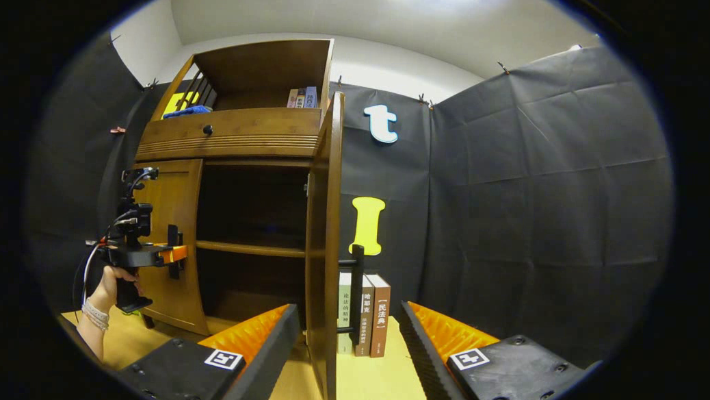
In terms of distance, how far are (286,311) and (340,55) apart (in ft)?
6.57

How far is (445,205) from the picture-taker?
3.440 feet

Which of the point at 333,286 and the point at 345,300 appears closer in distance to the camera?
the point at 333,286

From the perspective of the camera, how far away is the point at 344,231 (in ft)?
3.44

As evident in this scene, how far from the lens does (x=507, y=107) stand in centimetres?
73.9

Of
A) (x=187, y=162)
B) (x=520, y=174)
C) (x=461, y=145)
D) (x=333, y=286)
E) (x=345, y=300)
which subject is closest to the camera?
(x=333, y=286)

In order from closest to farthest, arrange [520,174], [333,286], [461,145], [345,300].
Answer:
[333,286]
[345,300]
[520,174]
[461,145]

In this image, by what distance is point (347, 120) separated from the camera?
1116mm

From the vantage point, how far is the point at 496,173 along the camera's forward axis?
2.616 ft

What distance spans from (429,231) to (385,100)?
3.015ft

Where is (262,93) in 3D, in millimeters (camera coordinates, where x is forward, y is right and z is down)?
(877, -442, -588)

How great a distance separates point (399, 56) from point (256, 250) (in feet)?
7.14

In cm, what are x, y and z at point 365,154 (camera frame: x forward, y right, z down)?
(110.7, 5.6, -26.6)

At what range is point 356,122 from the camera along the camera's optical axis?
112.7 cm

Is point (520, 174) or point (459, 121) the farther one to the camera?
point (459, 121)

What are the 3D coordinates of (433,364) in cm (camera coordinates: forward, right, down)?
(6.5, 3.5, 8.0)

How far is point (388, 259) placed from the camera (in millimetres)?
1080

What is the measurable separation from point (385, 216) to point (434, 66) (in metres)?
1.87

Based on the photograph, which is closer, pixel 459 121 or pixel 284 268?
pixel 284 268

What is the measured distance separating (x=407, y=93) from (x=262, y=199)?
121.4 centimetres

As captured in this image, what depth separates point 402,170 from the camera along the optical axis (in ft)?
3.76

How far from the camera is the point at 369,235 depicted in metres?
1.07

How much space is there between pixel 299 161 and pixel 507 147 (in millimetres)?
837
